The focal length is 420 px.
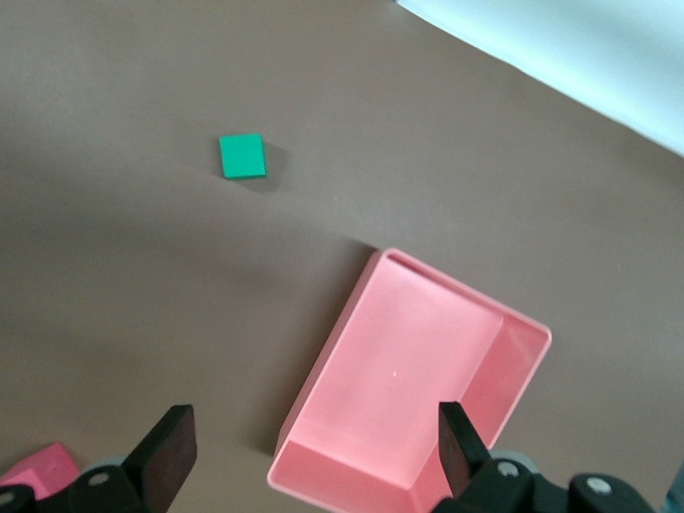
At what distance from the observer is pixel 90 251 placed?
1.753 feet

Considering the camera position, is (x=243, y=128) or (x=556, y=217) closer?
(x=243, y=128)

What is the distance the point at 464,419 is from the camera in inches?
5.22

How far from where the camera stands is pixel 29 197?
1.702ft

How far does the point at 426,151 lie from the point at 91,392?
562 mm

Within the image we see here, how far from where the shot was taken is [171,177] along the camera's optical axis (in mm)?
535

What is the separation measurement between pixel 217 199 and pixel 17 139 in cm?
25.2

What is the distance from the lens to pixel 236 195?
0.546 meters

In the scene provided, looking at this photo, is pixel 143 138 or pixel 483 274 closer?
pixel 143 138

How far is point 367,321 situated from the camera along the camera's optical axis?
58.3 cm

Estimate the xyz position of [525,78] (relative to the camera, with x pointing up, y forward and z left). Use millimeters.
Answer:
(248, 566, -249)

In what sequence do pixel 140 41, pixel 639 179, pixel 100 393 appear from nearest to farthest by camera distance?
pixel 140 41, pixel 100 393, pixel 639 179

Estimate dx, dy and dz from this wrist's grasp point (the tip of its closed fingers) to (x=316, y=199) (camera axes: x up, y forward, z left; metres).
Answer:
(0.139, 0.393, 0.026)

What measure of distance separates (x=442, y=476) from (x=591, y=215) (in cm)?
43.0

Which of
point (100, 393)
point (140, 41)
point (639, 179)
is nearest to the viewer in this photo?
point (140, 41)

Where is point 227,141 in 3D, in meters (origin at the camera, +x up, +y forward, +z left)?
(0.138, 0.490, 0.139)

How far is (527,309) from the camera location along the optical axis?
23.90 inches

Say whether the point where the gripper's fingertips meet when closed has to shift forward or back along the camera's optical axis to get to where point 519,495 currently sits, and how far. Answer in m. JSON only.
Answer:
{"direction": "back", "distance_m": 0.070}

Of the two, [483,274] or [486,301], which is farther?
[483,274]

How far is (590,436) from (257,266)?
577 mm

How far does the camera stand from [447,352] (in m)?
0.599

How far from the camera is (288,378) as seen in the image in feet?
1.911

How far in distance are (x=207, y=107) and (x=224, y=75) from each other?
46 mm

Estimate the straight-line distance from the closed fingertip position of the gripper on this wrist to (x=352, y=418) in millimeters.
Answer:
470

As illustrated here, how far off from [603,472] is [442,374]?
0.322m

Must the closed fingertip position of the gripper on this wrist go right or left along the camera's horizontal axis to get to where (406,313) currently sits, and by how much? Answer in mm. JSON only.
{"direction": "right", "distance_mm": 99}

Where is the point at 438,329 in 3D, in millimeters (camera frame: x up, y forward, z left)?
(-103, 594, -135)
